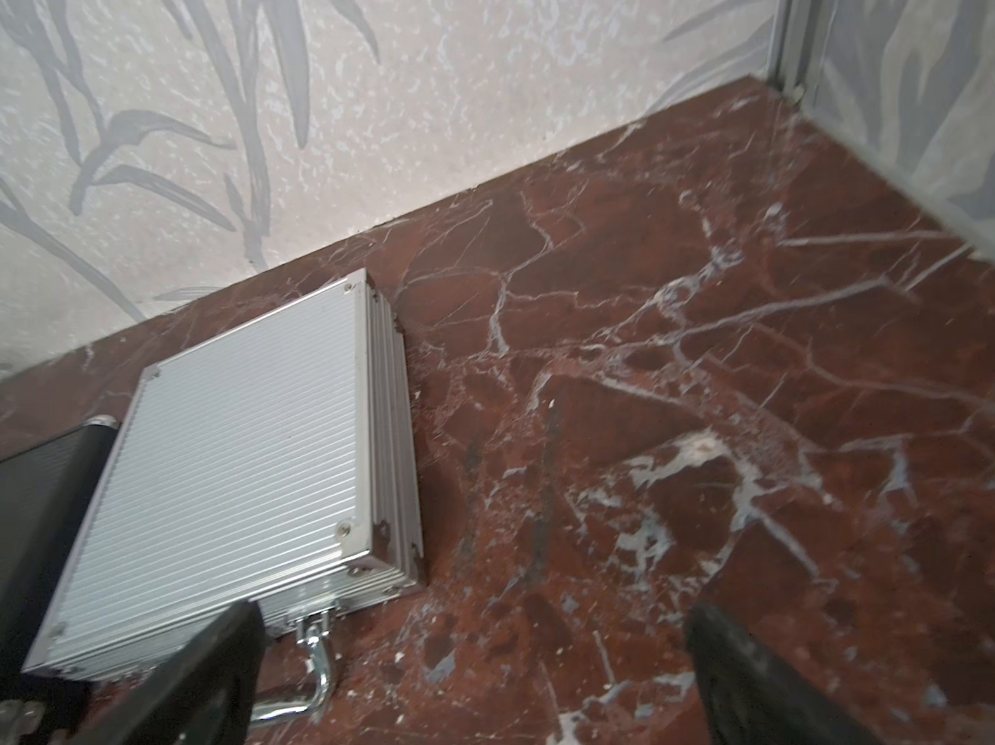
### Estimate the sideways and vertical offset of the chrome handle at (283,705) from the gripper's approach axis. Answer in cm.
The gripper should go 10.1 centimetres left and 16.0 centimetres down.

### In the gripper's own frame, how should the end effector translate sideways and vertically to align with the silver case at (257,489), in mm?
The in-plane displacement from the gripper axis to the silver case at (257,489) amounts to 120 millimetres left and 72 millimetres down.

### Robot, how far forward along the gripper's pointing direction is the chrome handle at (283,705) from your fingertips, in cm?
6.8 centimetres.

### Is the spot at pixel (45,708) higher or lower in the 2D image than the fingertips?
In the 2D image, the spot at pixel (45,708) appears lower than the fingertips.

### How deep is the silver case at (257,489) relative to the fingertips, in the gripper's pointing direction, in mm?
Close to 125 millimetres.

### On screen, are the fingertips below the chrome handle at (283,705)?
No.

